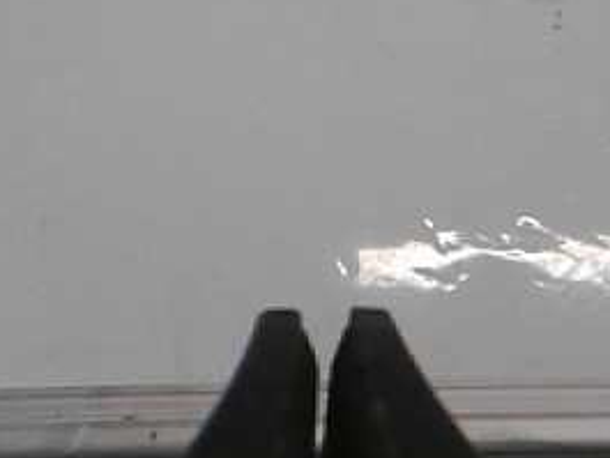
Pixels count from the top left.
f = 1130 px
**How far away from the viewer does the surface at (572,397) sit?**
332mm

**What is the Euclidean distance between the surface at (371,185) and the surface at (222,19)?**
68mm

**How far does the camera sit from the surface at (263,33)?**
340mm

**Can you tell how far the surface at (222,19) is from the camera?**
340mm

